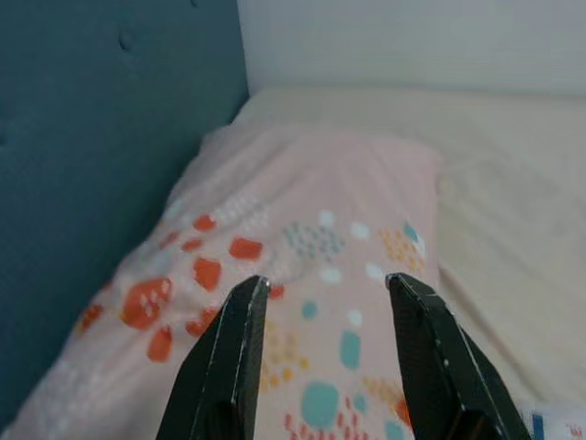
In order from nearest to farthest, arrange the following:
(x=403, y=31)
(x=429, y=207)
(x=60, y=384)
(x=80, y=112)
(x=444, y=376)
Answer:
1. (x=444, y=376)
2. (x=60, y=384)
3. (x=80, y=112)
4. (x=429, y=207)
5. (x=403, y=31)

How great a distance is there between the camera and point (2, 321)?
0.360 m

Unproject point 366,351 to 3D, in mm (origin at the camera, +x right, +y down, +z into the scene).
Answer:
(56, 101, 309)

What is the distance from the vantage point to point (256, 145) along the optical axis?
540mm

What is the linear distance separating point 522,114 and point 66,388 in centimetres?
90.1

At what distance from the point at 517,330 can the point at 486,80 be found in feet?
2.068

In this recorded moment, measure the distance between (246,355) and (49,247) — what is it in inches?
15.69

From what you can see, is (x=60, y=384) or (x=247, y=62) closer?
(x=60, y=384)

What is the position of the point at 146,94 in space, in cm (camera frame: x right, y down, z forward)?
(-19.4, -16.7, 53.8)

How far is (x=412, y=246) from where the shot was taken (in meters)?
0.422

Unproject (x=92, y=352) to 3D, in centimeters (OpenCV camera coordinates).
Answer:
(-14.8, 9.9, 30.2)

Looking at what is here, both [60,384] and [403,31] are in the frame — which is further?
[403,31]

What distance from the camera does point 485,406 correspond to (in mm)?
66

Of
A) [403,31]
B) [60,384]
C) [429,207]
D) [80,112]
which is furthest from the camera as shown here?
[403,31]

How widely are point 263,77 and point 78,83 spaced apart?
586mm

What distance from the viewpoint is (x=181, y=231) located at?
38.8 centimetres

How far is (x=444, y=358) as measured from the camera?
7.6 centimetres

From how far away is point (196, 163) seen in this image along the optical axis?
1.859 ft

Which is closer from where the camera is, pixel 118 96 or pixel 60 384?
pixel 60 384

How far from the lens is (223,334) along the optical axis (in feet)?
0.273

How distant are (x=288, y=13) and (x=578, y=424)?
2.755 feet

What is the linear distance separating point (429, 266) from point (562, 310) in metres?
0.193

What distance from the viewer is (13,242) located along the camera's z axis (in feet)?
1.192
